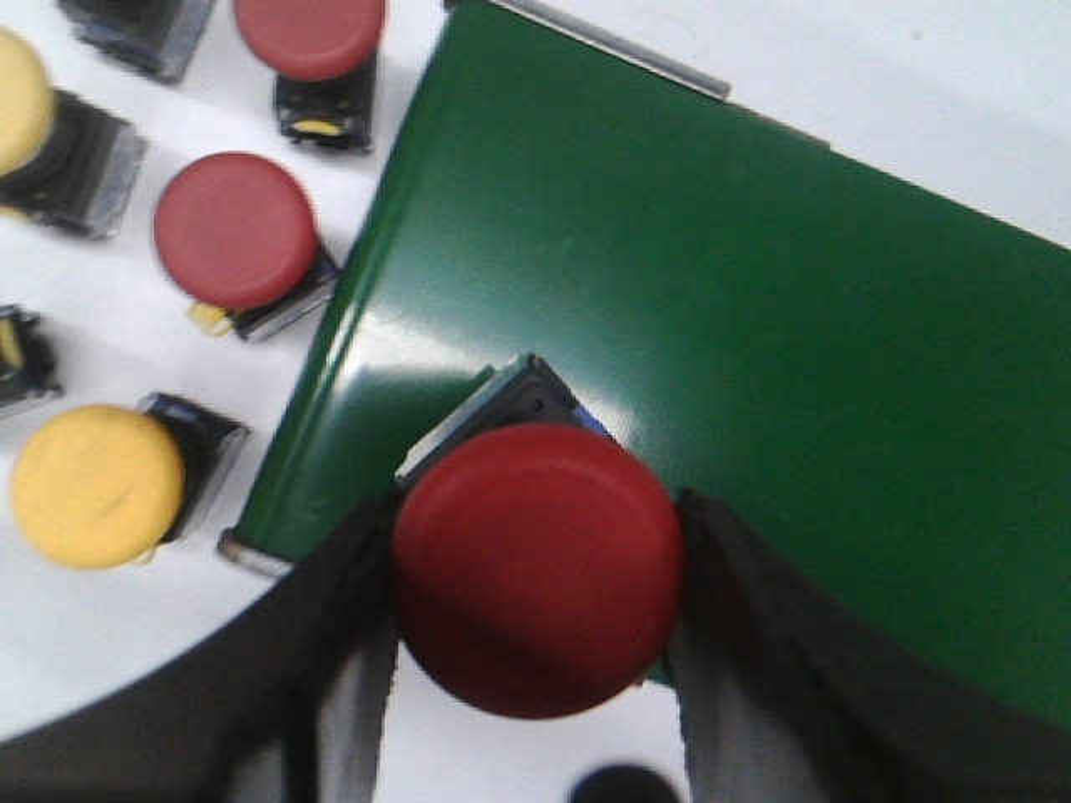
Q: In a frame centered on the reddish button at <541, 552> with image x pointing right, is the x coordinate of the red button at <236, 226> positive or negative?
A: Negative
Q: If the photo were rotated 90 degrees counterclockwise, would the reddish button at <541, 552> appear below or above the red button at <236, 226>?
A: Above
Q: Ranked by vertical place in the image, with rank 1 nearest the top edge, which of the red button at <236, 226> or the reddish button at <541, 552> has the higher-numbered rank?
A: The reddish button
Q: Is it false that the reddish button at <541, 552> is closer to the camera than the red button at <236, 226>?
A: No
